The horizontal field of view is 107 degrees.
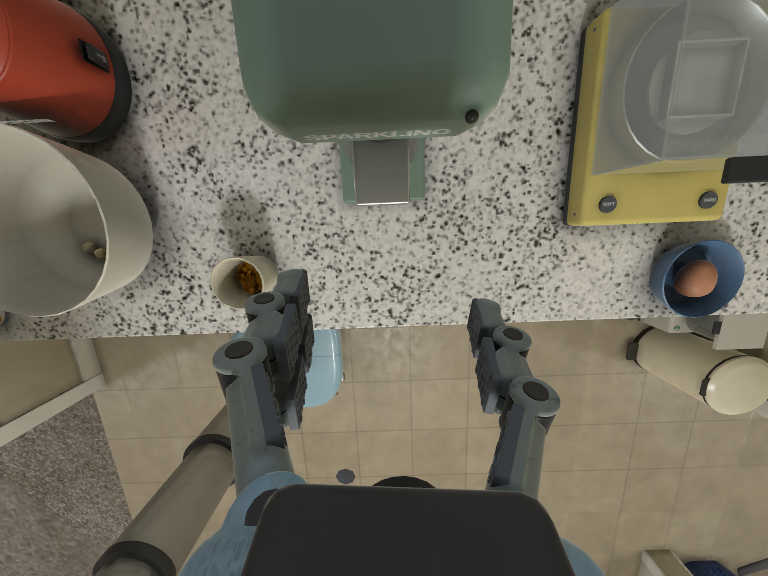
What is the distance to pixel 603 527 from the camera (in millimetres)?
1729

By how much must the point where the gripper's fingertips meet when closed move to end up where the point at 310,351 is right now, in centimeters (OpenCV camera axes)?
(-4.1, 1.8, 0.1)

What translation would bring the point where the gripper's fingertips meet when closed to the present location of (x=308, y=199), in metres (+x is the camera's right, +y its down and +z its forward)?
(-0.116, -0.147, 0.284)

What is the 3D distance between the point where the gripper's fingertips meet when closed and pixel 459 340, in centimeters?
138.8

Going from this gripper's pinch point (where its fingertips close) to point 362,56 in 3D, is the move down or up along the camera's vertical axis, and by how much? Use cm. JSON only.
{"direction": "up", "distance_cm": 8.9}

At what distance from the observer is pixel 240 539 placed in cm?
4.5

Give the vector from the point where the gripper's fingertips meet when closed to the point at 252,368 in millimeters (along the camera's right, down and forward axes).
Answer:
(-40, 8, -64)

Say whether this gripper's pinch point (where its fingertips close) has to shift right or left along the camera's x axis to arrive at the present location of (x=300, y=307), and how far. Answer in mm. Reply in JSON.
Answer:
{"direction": "left", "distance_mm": 39}

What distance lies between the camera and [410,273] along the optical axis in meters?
0.45

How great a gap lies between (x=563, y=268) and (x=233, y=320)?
0.54 m

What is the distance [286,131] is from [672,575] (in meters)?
2.84

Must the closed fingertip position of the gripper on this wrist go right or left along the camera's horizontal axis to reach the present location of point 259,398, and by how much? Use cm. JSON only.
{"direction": "left", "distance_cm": 3.4}

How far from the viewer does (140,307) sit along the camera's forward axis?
471 mm

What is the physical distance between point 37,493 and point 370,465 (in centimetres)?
199.1

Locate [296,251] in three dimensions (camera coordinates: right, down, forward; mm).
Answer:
(-137, -57, 447)

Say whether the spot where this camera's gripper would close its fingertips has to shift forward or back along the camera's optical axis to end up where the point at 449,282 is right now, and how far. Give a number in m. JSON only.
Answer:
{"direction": "forward", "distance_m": 0.312}

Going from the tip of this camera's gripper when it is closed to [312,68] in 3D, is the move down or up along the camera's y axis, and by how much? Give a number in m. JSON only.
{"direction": "up", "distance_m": 0.086}

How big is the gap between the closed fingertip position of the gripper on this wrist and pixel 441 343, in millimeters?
1373

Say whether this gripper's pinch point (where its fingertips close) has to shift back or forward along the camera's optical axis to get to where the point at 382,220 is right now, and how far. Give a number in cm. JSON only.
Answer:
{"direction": "forward", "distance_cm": 29.0}

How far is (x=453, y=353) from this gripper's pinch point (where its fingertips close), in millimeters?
1411
